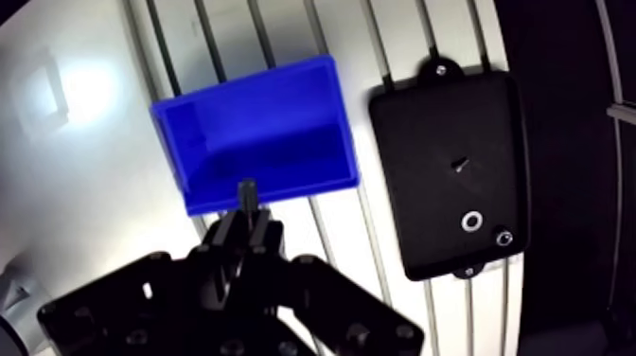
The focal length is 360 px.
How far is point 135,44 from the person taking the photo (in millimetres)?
313

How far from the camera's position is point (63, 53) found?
0.312m

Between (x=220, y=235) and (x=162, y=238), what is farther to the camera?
(x=162, y=238)

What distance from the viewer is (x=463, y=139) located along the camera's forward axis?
329 millimetres

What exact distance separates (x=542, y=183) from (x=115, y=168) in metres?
1.547

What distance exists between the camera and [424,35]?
11.90 inches

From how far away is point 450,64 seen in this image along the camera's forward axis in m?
0.301

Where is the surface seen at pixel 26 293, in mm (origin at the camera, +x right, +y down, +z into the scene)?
(-444, 164, 412)

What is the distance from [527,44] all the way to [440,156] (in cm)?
120.1

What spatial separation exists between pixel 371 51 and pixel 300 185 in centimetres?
13.8

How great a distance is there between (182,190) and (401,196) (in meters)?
0.215

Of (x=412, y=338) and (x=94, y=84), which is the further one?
(x=94, y=84)

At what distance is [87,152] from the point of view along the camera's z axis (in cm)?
35.2

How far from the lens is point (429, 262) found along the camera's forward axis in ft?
1.252

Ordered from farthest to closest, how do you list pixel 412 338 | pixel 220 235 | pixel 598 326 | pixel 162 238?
1. pixel 598 326
2. pixel 162 238
3. pixel 220 235
4. pixel 412 338

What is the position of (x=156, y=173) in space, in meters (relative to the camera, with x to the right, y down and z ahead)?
(-0.165, -0.015, 0.356)

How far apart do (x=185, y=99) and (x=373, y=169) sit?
0.187 m

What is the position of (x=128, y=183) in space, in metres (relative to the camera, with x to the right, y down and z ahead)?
(-0.204, -0.005, 0.362)

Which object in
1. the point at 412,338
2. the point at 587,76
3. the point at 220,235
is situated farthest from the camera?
the point at 587,76

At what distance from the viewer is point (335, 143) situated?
1.116 ft

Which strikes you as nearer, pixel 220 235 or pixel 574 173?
pixel 220 235

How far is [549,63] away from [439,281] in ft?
4.156

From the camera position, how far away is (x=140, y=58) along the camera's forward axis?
0.320 m
